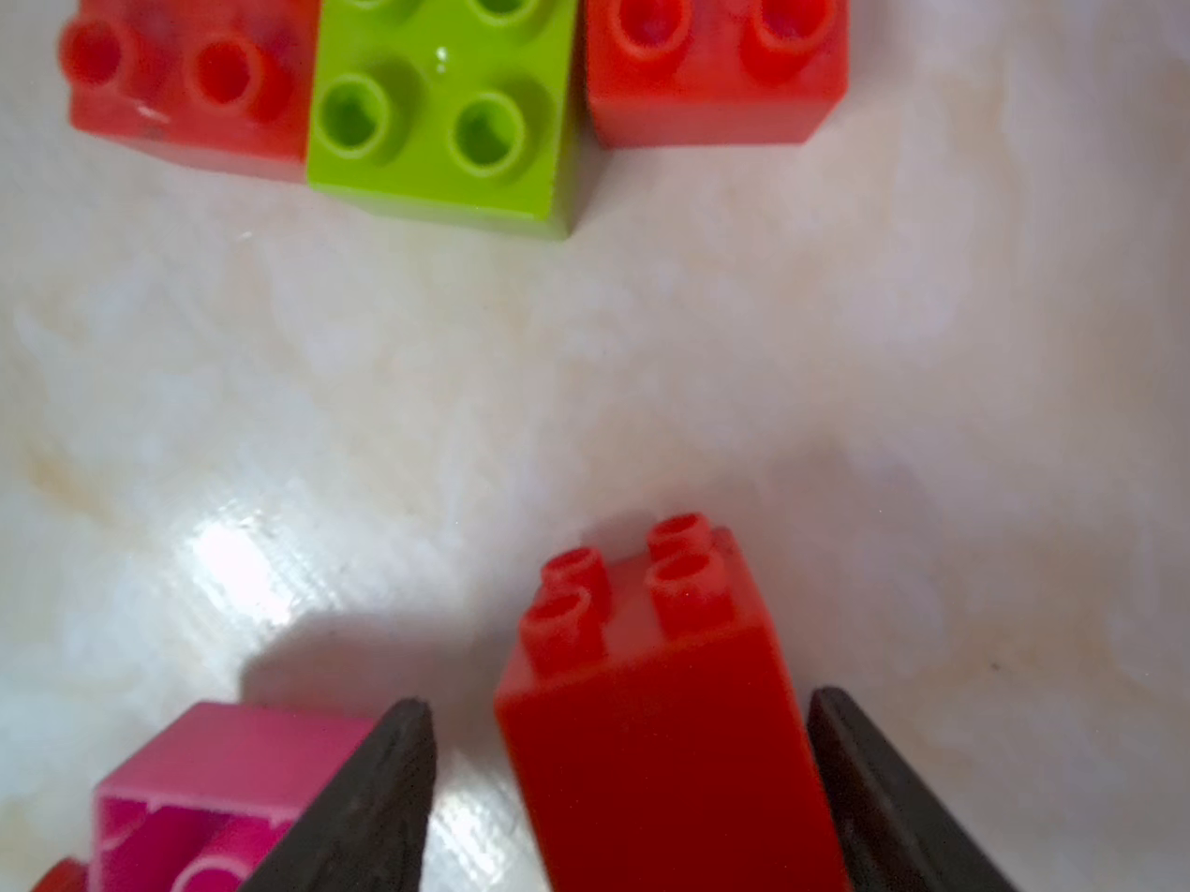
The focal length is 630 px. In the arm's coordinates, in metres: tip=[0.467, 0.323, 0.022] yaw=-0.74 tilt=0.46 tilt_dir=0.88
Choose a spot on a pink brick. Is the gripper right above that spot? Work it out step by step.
Pink brick: at (201, 808)
Where the gripper would land: (624, 711)
Gap right in the image ~ -0.058 m
Gap up in the image ~ -0.007 m
Image right, in the arm's axes = (cos(yaw), sin(yaw)) = (cos(-0.74), sin(-0.74)) = (0.738, -0.674)
Image up, in the arm's axes = (-sin(yaw), cos(yaw)) = (0.674, 0.738)
Move = gap right * image right + gap up * image up = -0.058 * (0.738, -0.674) + (-0.007) * (0.674, 0.738) = (-0.048, 0.034) m
Target = tip + move = (0.467, 0.323) + (-0.048, 0.034) = (0.419, 0.357) m
Distance to move = sqrt((-0.048)**2 + 0.034**2) = 0.059 m
Lined up (within 0.02 m)? 0.059 >= 0.02, so no
